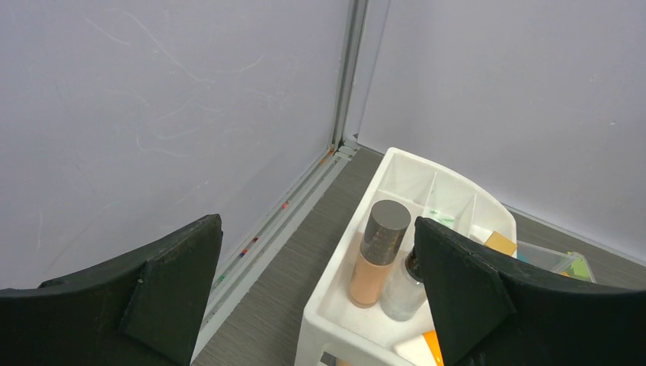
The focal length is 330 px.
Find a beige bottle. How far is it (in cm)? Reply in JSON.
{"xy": [388, 220], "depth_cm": 23.9}
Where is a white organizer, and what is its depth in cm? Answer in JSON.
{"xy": [350, 332], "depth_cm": 23.6}
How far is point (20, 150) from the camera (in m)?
0.240
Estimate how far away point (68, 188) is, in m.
0.284
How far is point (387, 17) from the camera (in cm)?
63.5
